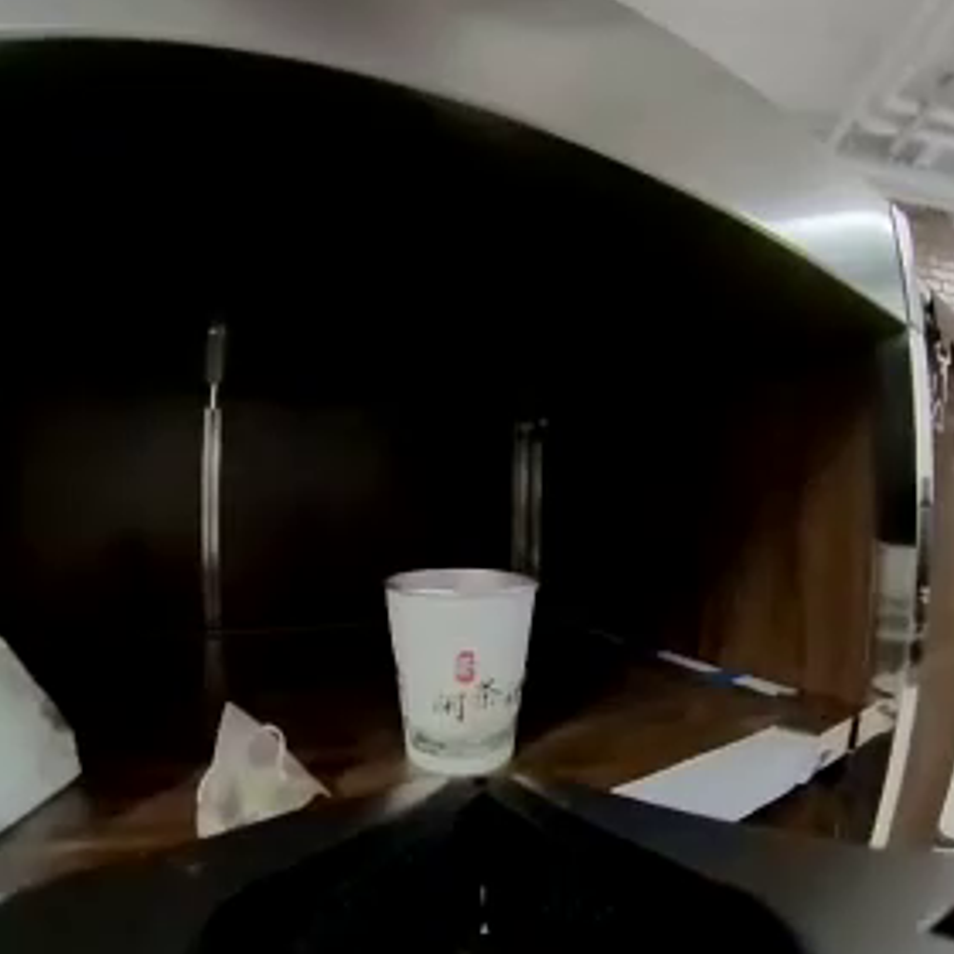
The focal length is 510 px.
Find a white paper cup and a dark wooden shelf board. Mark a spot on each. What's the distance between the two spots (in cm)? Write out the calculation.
White paper cup: pixel (461, 672), depth: about 20.5 cm
Dark wooden shelf board: pixel (700, 734), depth: about 21.9 cm
Gap in the image plane: about 12.0 cm
Depth gap = 21.9 - 20.5 = 1.4 cm
Straight-line distance = sqrt(gap in the image plane^2 + depth gap^2) = sqrt(12.0^2 + 1.4^2) = 12.1 cm
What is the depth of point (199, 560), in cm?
45.0
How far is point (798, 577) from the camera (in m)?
0.290
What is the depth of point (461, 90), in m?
0.110
